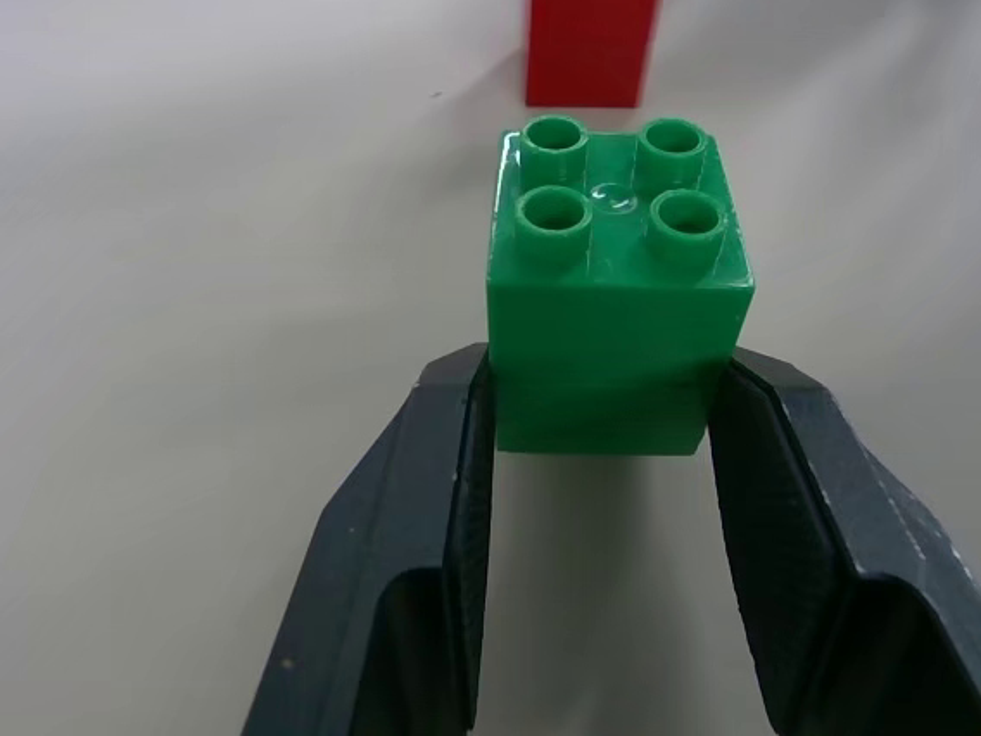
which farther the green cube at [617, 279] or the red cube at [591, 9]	The red cube
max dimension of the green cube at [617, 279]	49mm
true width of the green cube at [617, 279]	32mm
